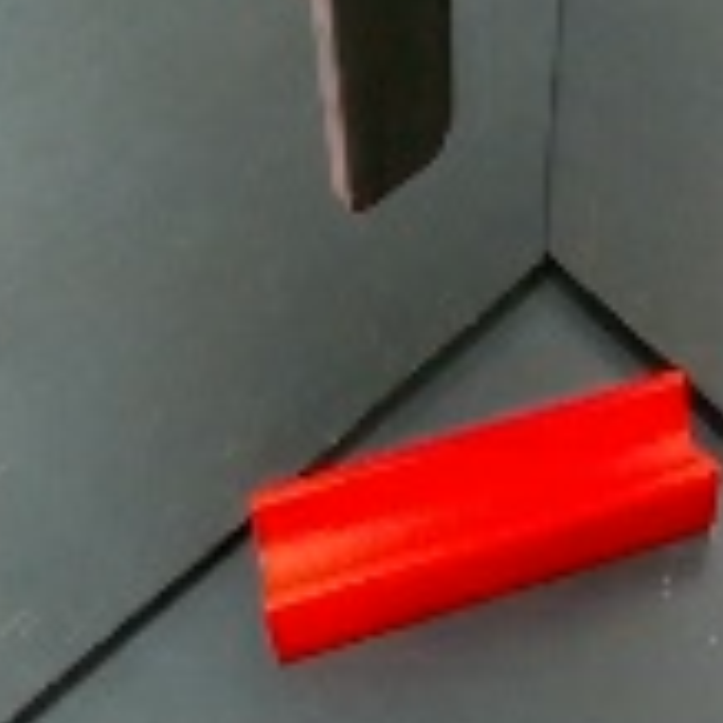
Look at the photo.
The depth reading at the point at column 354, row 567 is 0.332m.
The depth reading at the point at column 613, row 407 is 0.347m.
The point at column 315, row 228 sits 0.371m from the camera.
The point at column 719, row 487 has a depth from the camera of 0.329m.
